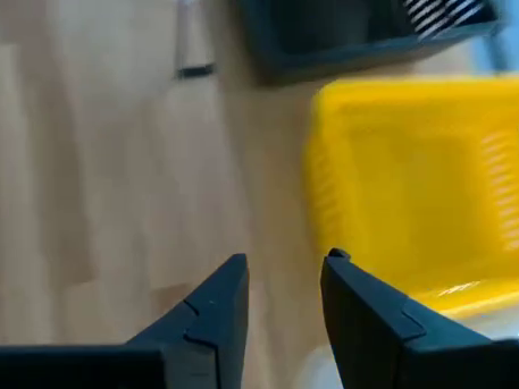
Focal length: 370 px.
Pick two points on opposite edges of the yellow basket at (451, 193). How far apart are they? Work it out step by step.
Real size ~ 20.0 cm
Edges: (452, 79), (459, 316)
Apparent size = sqrt((459 - 452)**2 + (316 - 79)**2) = 237 px
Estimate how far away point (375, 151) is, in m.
0.390
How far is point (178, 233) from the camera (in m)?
0.347
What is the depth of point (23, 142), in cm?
32.5
